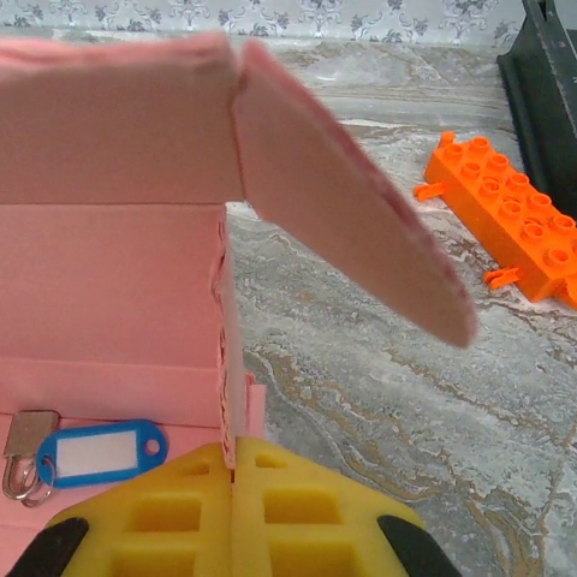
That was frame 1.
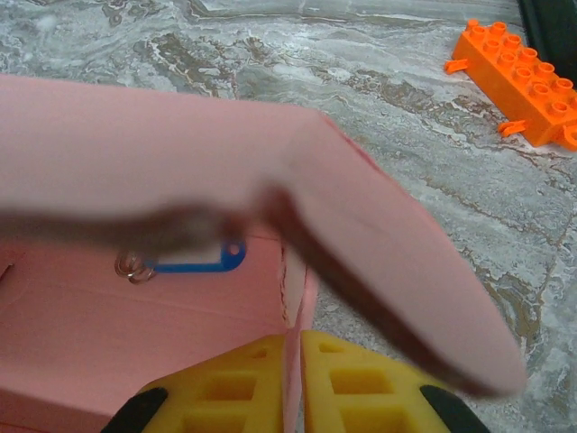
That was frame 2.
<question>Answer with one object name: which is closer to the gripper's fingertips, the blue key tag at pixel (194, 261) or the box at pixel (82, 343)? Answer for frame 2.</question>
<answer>the blue key tag</answer>
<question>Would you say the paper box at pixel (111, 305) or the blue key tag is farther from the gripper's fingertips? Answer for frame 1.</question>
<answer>the blue key tag</answer>
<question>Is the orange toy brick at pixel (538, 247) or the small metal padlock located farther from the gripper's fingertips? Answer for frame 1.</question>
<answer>the orange toy brick</answer>
